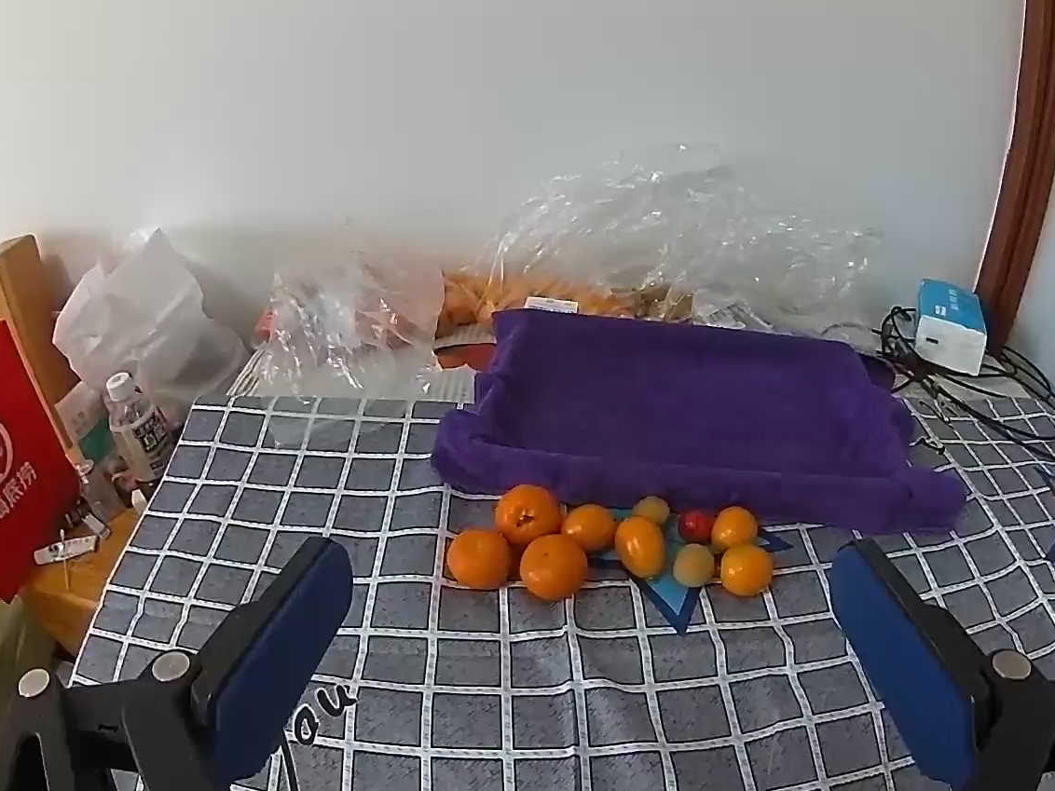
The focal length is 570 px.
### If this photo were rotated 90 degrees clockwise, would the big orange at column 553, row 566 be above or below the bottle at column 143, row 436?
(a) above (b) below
b

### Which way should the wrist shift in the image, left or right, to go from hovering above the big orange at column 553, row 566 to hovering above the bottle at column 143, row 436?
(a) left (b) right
a

